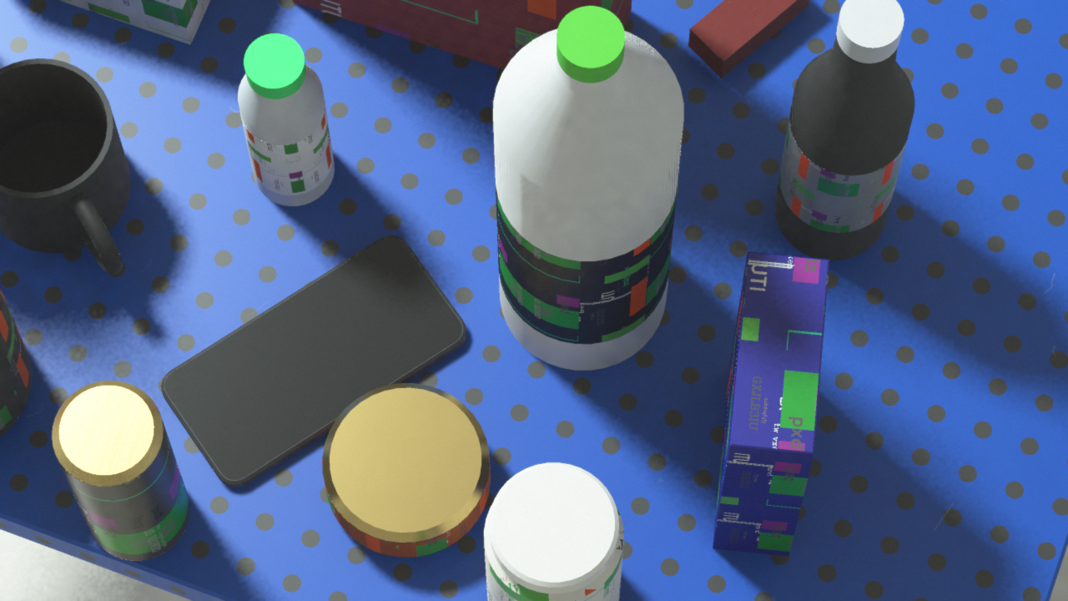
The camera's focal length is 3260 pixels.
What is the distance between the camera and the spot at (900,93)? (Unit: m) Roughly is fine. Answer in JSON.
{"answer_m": 1.6}
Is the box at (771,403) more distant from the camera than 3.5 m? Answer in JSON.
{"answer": false}
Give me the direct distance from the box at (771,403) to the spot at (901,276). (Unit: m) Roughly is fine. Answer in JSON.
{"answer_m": 0.2}
